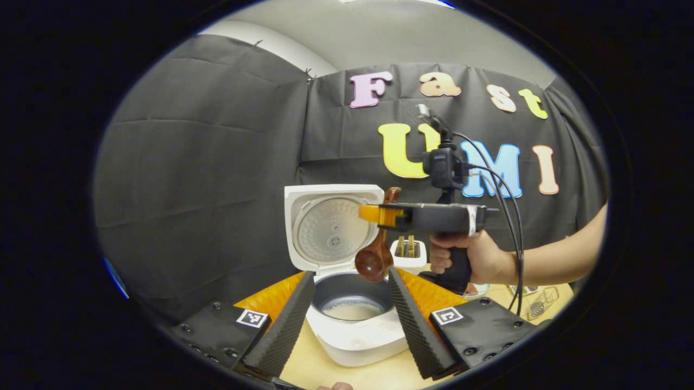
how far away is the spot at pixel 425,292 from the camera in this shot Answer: 0.093 m
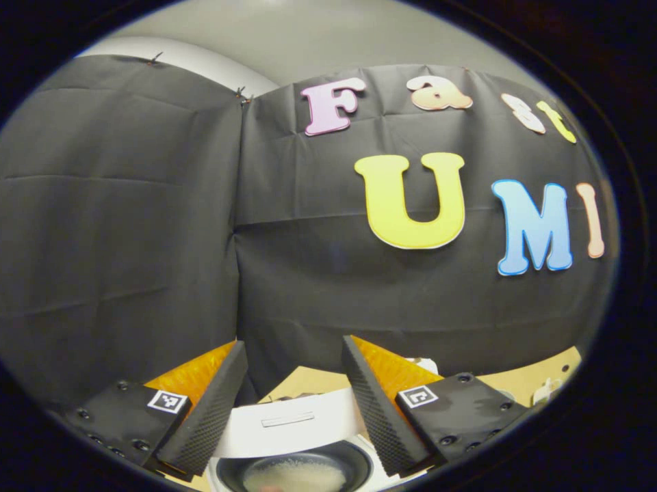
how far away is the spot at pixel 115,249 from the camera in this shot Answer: 0.417 m
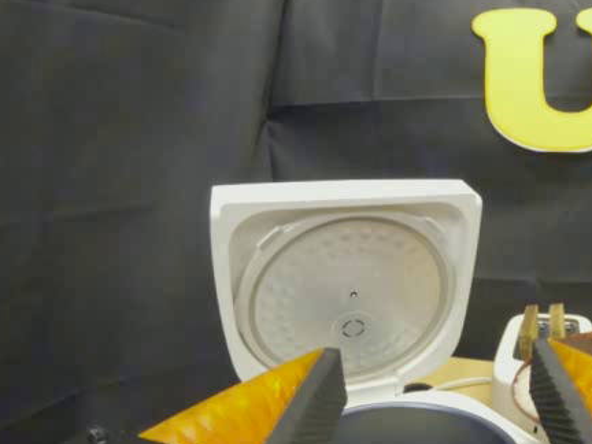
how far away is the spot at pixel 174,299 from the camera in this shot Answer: 0.927 m
